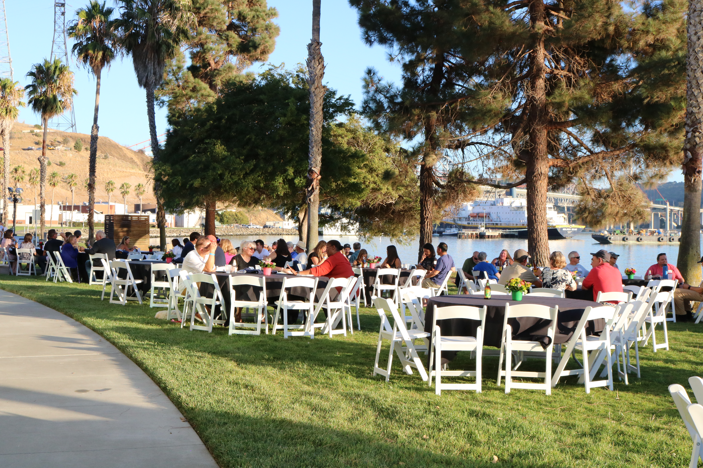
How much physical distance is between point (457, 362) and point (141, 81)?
21.8m

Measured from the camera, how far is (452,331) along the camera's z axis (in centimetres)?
604

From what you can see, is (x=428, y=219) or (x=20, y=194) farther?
(x=20, y=194)

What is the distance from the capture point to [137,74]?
2509 centimetres

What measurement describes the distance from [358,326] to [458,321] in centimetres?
374

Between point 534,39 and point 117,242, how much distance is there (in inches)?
825

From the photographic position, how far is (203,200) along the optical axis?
21734 millimetres

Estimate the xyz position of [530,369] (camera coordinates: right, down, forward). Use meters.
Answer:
(1.98, 1.51, 6.95)

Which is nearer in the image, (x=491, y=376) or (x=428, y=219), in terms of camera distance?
(x=491, y=376)

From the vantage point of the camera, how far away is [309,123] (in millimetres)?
15031

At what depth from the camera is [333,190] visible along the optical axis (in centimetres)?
2181

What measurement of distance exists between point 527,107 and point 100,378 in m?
12.1

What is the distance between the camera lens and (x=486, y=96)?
44.9ft

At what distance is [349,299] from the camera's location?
9.06 m

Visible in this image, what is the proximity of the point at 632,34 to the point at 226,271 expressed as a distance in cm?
1062

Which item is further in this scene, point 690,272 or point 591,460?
point 690,272

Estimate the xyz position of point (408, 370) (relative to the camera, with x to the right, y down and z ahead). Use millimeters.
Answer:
(576, 1376, 6316)

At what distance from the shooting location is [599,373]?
6.79 metres

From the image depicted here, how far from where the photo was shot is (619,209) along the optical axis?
16.6 metres

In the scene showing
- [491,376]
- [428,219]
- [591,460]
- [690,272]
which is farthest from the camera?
[428,219]

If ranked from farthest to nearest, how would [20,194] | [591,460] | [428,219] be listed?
[20,194], [428,219], [591,460]

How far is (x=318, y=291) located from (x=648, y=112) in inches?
364

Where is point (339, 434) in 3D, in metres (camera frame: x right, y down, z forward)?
(-0.09, 1.38, 4.29)
